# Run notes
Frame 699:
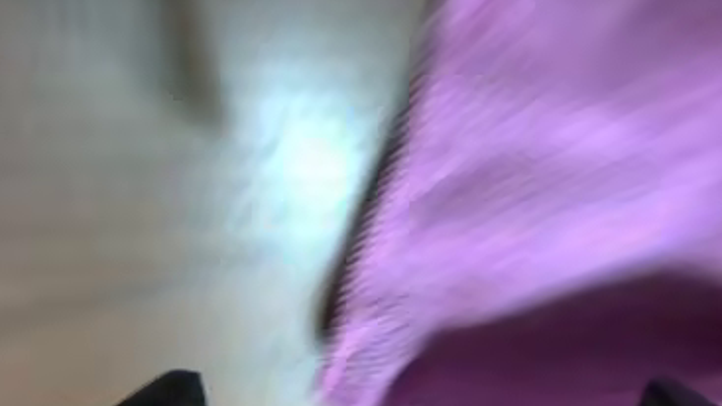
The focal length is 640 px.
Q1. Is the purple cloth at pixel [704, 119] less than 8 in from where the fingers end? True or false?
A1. True.

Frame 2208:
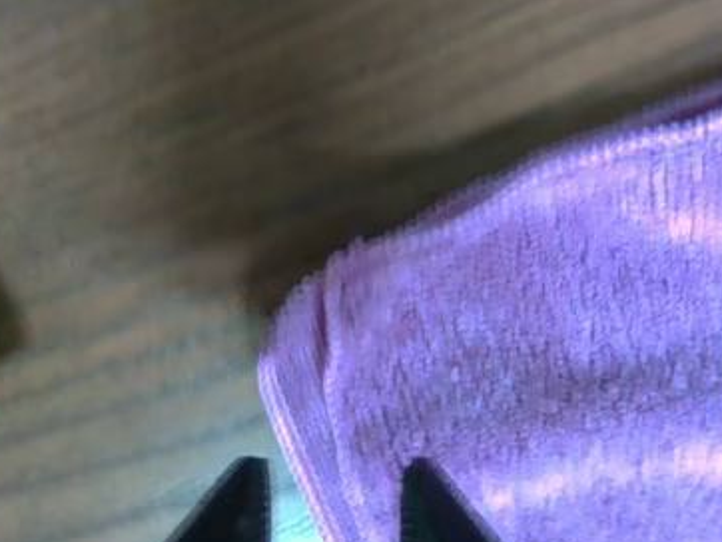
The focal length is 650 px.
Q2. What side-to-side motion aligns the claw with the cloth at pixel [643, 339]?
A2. 3.0 in right.

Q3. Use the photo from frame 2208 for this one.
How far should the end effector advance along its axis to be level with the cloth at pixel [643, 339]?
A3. 2.4 in.

